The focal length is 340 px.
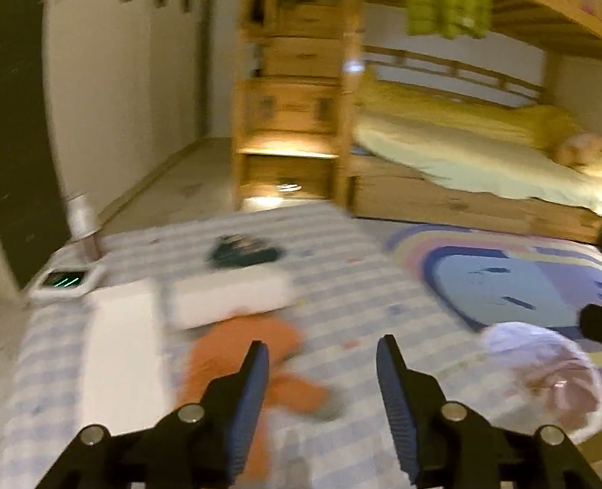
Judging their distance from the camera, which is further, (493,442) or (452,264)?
(452,264)

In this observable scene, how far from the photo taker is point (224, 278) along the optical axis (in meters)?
0.29

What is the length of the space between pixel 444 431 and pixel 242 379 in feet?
0.19

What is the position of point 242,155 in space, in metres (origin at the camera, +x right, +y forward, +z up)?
(-0.254, 1.407, 0.381)

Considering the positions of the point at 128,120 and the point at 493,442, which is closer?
the point at 493,442

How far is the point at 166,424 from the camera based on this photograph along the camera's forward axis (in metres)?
0.07

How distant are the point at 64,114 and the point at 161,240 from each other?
101.4cm

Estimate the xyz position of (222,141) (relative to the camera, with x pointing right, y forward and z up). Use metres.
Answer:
(-0.631, 2.585, 0.833)

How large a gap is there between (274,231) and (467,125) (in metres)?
2.18

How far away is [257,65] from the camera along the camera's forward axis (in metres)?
2.36

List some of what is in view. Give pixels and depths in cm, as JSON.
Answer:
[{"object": "wooden bunk bed", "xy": [498, 80], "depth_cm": 227.0}]

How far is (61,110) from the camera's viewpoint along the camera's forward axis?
95.1 centimetres

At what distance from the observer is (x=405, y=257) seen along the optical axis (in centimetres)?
120.7

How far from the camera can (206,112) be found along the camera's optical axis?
99.46 inches

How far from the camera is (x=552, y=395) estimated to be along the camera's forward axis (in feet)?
1.52

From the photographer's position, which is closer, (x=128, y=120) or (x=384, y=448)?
(x=384, y=448)

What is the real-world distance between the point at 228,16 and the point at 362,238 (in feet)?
8.60

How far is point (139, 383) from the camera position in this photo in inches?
9.33
